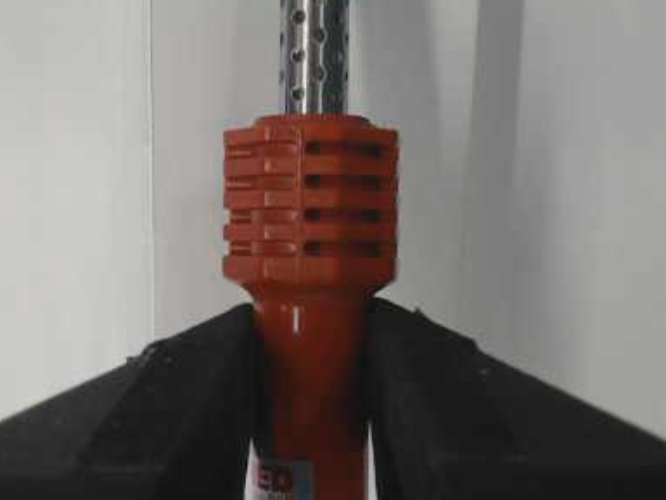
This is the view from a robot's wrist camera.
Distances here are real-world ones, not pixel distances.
how far away is point (559, 92) from point (218, 357)
Reply in plain English.
=> That's roughly 12.3 centimeters.
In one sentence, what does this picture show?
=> A black two-fingered gripper is holding an orange-red tool-like object with a slotted collar and a perforated metal tube at its top.
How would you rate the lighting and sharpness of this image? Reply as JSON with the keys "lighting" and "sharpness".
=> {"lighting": "dim and soft", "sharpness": "slightly soft, low resolution"}
distance from camera to point (255, 241)? Reply in plain English.
=> Maybe 15.1 centimeters.
I'm trying to figure out how much farther back point (533, 184) is than point (272, 12). Any idea? Reply in plain English.
=> Around 3.1 centimeters deeper.
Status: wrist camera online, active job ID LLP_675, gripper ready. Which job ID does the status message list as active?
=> LLP_675
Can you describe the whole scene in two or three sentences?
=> Two black gripper fingers reach in from the lower left and right, closing around the smooth neck of an orange-red object. Above the fingers the object widens into a slotted, ribbed collar, with a shiny metal tube full of small holes rising out of it. The background is a plain pale grey surface with soft shadows.
